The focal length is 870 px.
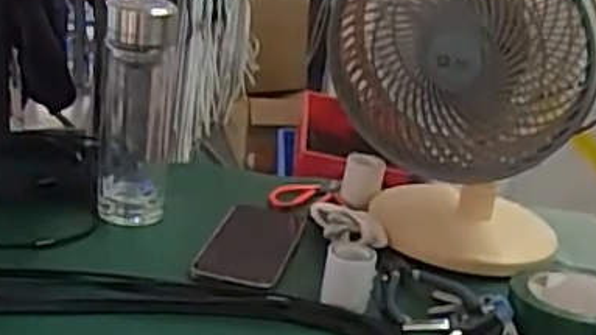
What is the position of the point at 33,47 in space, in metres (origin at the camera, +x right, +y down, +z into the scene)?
(-0.365, -0.165, 1.196)

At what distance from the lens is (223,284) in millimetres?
727

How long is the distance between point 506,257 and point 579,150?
0.56 m

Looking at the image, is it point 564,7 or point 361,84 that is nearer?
point 564,7

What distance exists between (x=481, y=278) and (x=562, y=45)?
22.3 centimetres

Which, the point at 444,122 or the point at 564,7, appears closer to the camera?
the point at 564,7

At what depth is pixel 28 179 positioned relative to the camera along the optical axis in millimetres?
892

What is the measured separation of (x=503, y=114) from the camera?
76.7cm

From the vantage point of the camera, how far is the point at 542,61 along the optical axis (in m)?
0.72

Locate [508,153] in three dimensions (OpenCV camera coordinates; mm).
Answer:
(183, -11, 772)

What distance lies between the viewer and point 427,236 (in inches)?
33.98

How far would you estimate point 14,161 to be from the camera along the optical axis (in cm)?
93.0

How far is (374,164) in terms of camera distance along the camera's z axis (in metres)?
0.94

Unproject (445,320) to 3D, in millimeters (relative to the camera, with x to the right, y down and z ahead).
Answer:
(122, 126, 714)

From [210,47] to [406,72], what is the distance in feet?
2.90

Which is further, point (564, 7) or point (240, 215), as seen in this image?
point (240, 215)

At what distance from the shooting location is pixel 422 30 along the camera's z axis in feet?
2.58

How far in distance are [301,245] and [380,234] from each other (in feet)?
0.28

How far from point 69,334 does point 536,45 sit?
17.07 inches

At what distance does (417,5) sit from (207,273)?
0.29 metres

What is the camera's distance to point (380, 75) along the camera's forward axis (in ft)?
2.75
